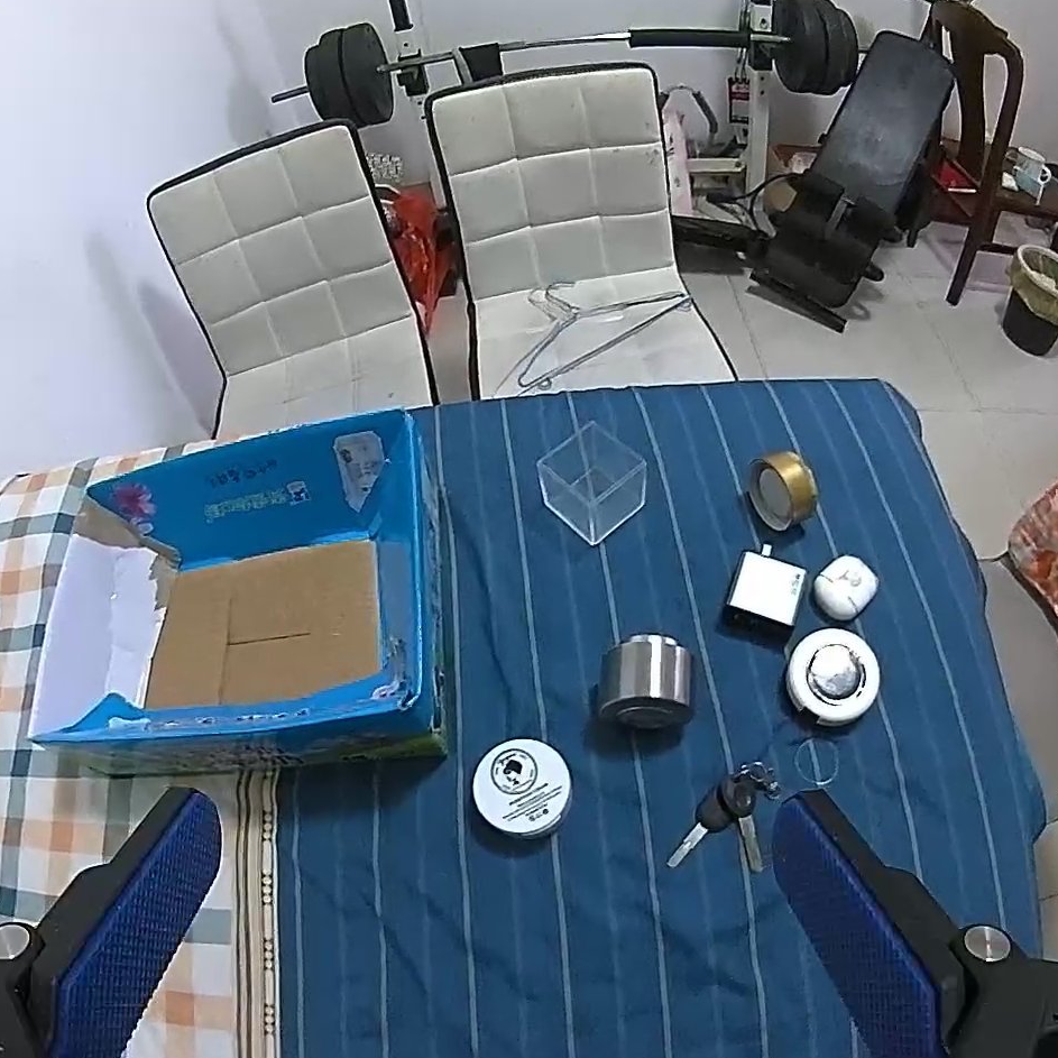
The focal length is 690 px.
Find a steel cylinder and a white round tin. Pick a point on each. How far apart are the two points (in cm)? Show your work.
Steel cylinder: pixel (646, 681), depth ~ 44.6 cm
White round tin: pixel (523, 788), depth ~ 45.2 cm
Offset across the image ~ 10.8 cm
Depth offset = 45.2 - 44.6 = 0.6 cm
Distance = sqrt(offset across the image**2 + depth offset**2) = sqrt(10.8**2 + 0.6**2) = 10.8 cm
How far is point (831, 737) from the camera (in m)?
0.461
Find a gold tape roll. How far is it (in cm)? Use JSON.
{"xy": [783, 488], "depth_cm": 50.8}
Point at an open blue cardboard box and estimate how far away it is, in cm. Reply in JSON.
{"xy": [231, 741], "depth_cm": 44.5}
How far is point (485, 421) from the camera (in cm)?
64.9
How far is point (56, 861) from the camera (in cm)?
50.9
